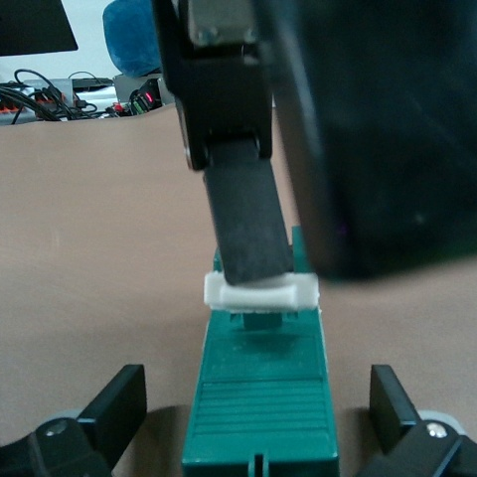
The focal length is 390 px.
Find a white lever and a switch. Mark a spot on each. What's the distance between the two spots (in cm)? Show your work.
White lever: at (258, 291), depth ~ 11.9 cm
Switch: at (263, 398), depth ~ 11.9 cm
Difference in the image plane ~ 3.3 cm
Depth difference = 11.9 - 11.9 = 0.0 cm
Straight-line distance = sqrt(difference in the image plane**2 + depth difference**2) = sqrt(3.3**2 + 0.0**2) = 3.3 cm
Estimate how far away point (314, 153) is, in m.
0.065
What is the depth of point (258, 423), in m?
0.111
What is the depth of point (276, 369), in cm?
12.8
